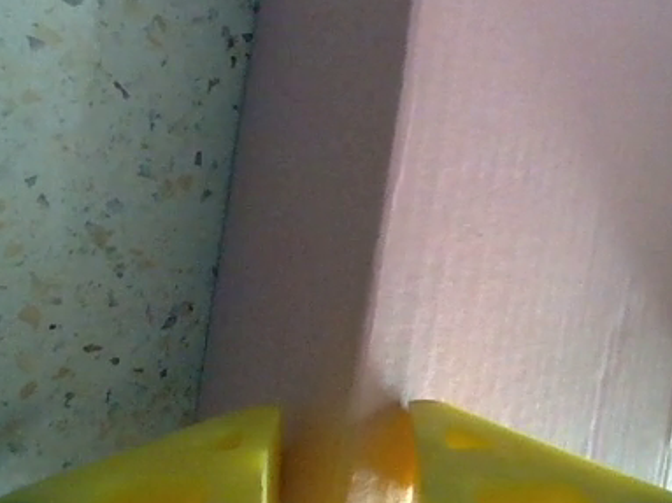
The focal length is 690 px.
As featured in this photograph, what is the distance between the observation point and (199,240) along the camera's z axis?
113 mm

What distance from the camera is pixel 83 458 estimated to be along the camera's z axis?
0.105m

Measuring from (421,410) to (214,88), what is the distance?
6.0cm

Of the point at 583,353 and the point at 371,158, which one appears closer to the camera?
the point at 371,158

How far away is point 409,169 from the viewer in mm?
91

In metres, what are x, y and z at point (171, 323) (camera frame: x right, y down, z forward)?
(-0.027, 0.011, 0.112)

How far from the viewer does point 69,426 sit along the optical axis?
102mm

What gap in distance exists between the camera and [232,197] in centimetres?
11.5

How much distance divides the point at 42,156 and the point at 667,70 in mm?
117

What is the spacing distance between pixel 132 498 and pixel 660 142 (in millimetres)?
117

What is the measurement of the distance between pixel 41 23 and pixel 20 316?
0.040m

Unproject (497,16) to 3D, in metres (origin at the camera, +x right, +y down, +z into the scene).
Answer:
(0.024, -0.035, 0.098)

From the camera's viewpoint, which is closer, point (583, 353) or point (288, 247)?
point (288, 247)

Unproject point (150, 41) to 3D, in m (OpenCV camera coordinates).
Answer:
(-0.028, -0.032, 0.100)

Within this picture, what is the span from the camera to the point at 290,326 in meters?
0.100

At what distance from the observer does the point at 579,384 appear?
0.418 feet

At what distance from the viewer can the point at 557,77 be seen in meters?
0.110

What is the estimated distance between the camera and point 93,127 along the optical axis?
0.096 metres

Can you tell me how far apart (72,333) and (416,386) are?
0.050 metres

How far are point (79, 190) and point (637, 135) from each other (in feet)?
0.331
